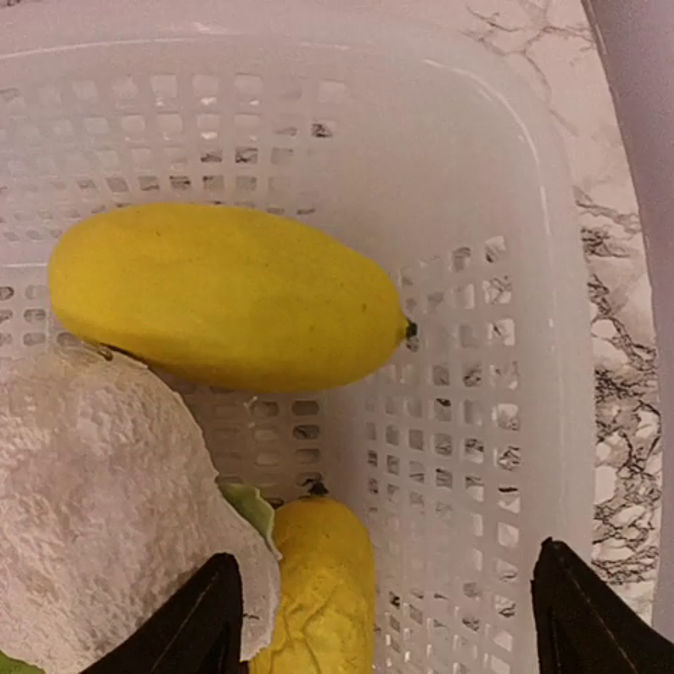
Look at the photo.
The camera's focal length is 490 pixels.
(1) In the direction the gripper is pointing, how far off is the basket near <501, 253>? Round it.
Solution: 5 centimeters
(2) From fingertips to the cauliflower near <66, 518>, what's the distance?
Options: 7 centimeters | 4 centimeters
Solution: 7 centimeters
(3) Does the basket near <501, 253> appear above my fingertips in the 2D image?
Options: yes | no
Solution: yes
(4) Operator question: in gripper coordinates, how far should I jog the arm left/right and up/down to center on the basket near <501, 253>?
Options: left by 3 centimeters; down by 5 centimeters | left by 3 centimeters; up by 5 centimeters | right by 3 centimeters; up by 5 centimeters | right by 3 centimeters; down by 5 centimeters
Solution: right by 3 centimeters; up by 5 centimeters
